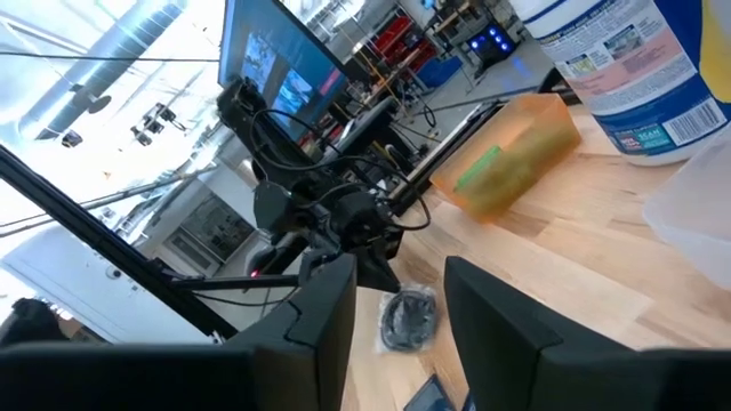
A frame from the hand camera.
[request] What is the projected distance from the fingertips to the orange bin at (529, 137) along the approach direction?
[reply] roughly 36.6 centimeters
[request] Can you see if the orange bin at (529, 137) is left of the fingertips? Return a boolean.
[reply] false
